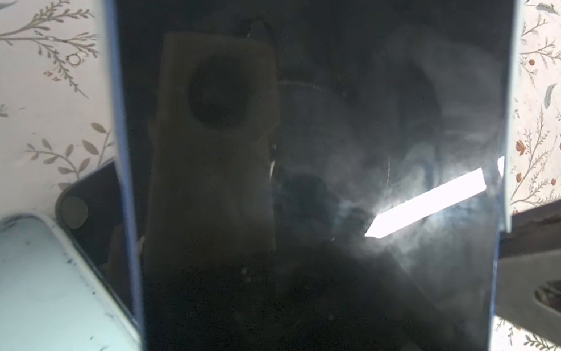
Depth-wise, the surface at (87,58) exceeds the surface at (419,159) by 13.3 cm.
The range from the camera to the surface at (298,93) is 6.1 cm.
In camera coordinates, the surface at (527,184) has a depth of 28.8 cm.
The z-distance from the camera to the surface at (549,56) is 31.3 cm.
